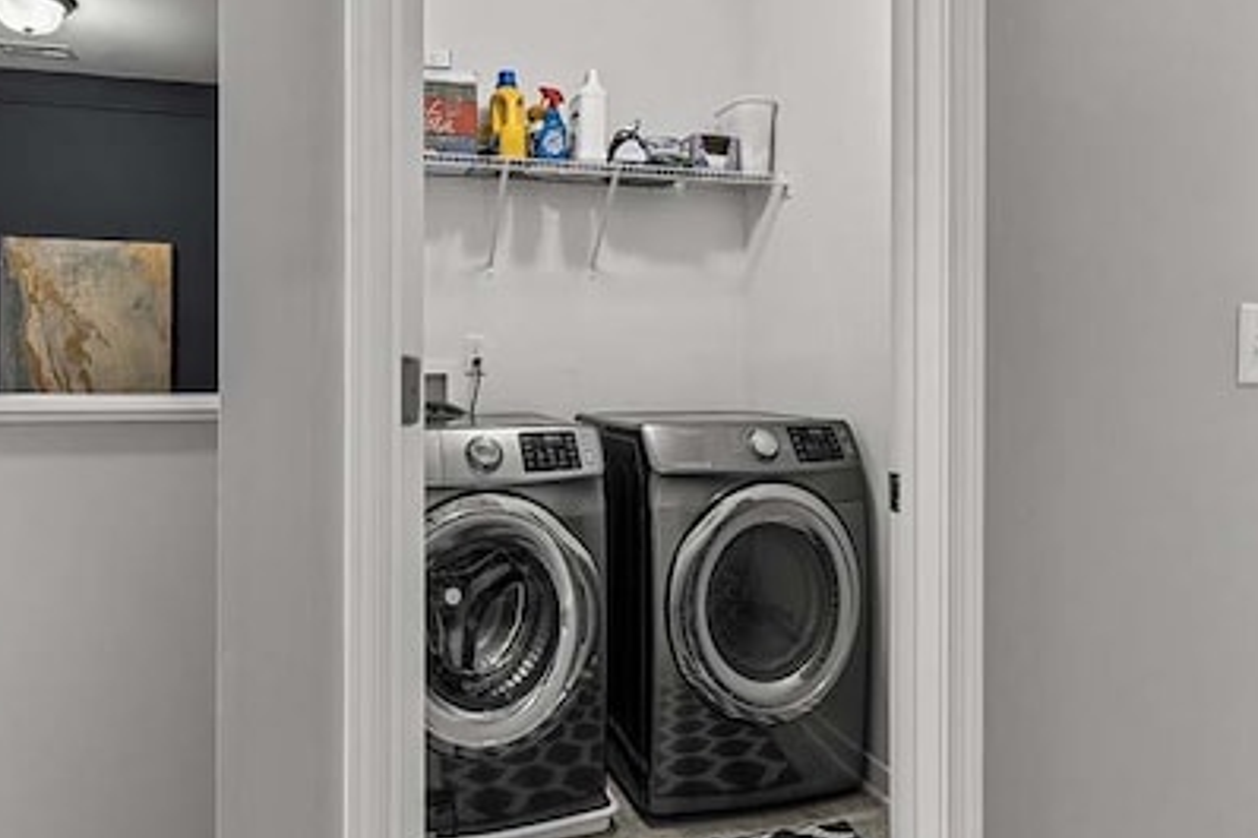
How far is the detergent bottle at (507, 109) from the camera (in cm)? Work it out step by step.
Opposite edges: (507, 67), (507, 161)
Physical span: about 27.8 cm
Span in pixels = 161 - 67 = 94 px
Focal length: about 1010 px
Distance from the camera = focal length * physical span / span in pixels = 1010 * 27.8 / 94 = 298.7 cm
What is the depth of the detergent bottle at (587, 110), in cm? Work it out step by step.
Opposite edges: (589, 69), (589, 164)
Physical span: about 29.5 cm
Span in pixels = 164 - 69 = 95 px
Distance from the camera = focal length * physical span / span in pixels = 1010 * 29.5 / 95 = 313.6 cm
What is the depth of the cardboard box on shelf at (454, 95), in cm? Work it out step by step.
Opposite edges: (448, 53), (448, 152)
Physical span: about 28.5 cm
Span in pixels = 152 - 53 = 99 px
Distance from the camera = focal length * physical span / span in pixels = 1010 * 28.5 / 99 = 290.8 cm
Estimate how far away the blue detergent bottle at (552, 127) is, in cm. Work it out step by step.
Opposite edges: (549, 86), (549, 160)
Physical span: about 22.4 cm
Span in pixels = 160 - 86 = 74 px
Distance from the camera = focal length * physical span / span in pixels = 1010 * 22.4 / 74 = 305.7 cm
